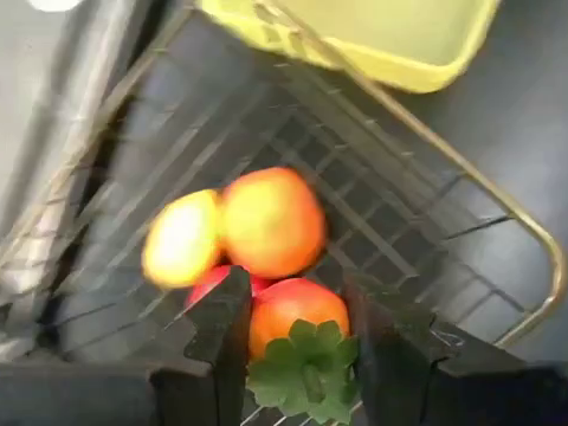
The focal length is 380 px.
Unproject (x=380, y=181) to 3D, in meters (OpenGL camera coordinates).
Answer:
(0.072, 0.023, -0.291)

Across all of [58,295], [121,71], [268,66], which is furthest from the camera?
[58,295]

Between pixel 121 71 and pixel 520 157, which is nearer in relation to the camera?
pixel 520 157

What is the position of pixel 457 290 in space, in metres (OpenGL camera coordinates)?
(0.121, -0.054, -0.273)

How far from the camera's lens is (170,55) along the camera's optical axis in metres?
0.350

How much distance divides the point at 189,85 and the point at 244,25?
9.8 cm

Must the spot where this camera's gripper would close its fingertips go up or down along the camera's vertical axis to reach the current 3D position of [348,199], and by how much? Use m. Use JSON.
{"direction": "up", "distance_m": 0.030}

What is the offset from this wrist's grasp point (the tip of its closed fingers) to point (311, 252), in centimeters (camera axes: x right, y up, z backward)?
(1.4, -0.6, -14.9)

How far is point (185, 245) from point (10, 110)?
0.309 metres

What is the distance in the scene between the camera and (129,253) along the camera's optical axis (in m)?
0.356

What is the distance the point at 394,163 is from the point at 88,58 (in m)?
0.318

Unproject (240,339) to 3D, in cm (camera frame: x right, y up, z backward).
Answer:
(-0.9, -2.6, -8.0)

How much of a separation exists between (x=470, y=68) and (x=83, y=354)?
1.382 feet

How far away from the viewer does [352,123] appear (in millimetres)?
300

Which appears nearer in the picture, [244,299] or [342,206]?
[244,299]

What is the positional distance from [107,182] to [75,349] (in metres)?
0.171

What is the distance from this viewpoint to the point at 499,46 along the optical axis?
272 mm

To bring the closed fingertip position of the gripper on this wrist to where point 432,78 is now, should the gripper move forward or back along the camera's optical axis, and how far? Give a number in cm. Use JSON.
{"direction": "forward", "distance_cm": 13.0}

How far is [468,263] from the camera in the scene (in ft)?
0.893

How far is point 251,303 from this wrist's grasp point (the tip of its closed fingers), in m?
0.023

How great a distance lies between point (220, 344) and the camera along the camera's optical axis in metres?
0.063

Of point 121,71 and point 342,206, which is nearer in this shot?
point 342,206

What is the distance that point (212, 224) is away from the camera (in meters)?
0.280

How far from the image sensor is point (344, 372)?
0.296 ft

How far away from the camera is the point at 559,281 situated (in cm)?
14.9

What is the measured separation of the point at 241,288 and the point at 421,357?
43 mm

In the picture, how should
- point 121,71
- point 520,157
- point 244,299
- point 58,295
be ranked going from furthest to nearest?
point 58,295 > point 121,71 > point 520,157 > point 244,299
